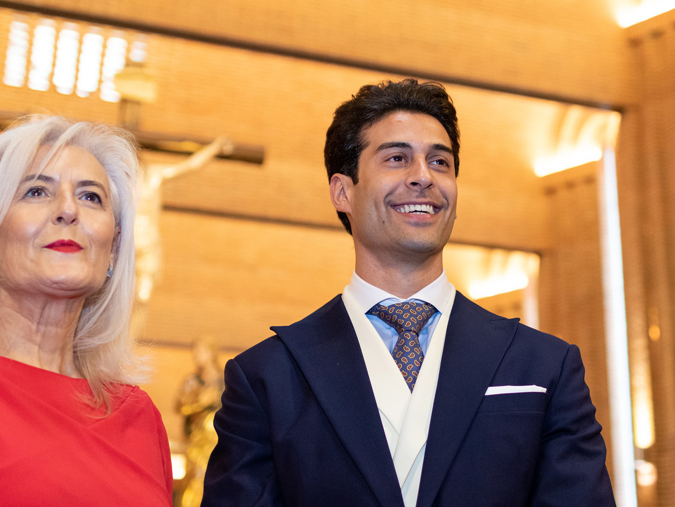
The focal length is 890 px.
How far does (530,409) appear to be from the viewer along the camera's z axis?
212 cm

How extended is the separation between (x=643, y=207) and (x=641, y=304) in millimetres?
1216

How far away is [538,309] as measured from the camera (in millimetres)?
14199

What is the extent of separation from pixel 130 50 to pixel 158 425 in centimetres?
965

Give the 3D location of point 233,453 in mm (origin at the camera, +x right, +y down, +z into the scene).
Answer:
(-252, 483, 2141)

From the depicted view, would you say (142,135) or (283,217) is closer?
(142,135)

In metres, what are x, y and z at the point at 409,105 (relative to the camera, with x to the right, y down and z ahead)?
(0.21, -0.43, 2.56)

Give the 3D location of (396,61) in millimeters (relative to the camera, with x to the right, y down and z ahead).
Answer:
(595, -1943, 8976)

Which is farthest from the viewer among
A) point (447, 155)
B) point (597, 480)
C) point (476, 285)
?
point (476, 285)

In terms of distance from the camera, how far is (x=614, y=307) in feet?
39.9

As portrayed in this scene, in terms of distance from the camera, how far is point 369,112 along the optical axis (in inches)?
101

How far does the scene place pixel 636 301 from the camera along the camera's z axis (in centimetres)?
1075

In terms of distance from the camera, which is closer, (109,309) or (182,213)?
(109,309)

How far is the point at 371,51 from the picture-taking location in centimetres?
891

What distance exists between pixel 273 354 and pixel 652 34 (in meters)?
9.35

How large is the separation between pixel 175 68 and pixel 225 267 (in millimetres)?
4535

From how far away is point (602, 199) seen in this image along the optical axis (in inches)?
509

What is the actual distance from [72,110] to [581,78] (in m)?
5.92

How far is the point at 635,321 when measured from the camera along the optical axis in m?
10.7

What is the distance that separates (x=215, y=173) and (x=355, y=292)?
9.60 m

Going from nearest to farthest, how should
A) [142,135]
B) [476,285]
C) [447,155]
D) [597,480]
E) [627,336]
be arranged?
[597,480], [447,155], [142,135], [627,336], [476,285]

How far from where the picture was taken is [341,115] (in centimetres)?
264

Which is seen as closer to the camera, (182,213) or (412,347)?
(412,347)
